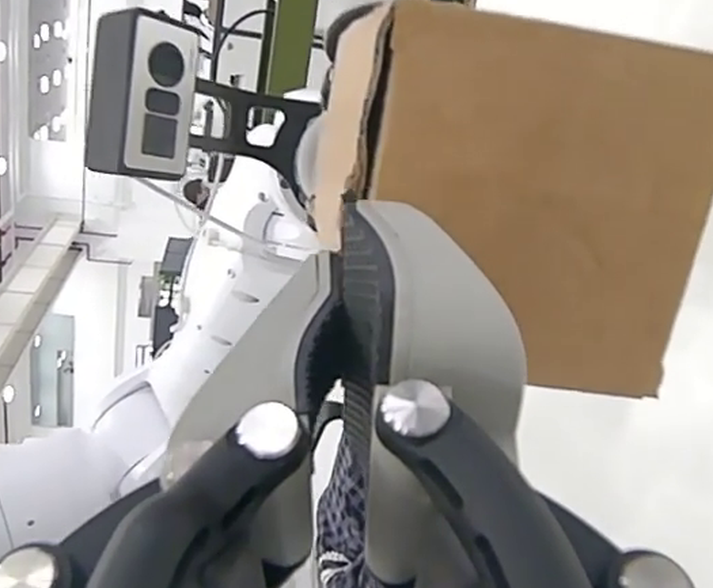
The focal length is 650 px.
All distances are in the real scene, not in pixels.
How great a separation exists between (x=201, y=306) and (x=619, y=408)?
11.05 inches

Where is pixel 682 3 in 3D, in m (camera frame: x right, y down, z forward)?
(0.176, -0.156, 0.327)

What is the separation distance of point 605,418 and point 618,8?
254 millimetres

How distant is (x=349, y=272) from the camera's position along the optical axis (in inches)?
4.56

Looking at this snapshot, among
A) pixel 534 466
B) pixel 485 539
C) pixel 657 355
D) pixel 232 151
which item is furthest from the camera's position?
pixel 534 466

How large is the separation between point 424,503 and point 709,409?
0.278 metres

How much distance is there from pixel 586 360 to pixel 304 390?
9.0 centimetres

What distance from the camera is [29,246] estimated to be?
6.397m

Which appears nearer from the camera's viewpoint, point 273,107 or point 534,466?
point 273,107

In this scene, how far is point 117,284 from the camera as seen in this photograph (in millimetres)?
6183

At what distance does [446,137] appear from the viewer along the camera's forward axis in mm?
136

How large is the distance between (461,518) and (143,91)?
0.226 m

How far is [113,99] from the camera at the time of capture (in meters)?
0.250

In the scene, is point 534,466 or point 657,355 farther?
point 534,466

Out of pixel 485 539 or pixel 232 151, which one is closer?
pixel 485 539

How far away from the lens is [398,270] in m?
0.103

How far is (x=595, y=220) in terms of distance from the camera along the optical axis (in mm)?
143

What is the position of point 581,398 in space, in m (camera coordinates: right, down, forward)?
(0.146, 0.068, 0.418)

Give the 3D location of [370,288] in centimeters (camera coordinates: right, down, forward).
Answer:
(0.2, -0.1, 10.8)

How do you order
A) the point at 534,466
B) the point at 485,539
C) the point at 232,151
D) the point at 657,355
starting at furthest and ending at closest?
the point at 534,466 → the point at 232,151 → the point at 657,355 → the point at 485,539

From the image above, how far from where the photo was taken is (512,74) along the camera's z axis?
5.15 inches

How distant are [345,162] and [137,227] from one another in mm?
6508

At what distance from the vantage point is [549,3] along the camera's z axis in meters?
0.466
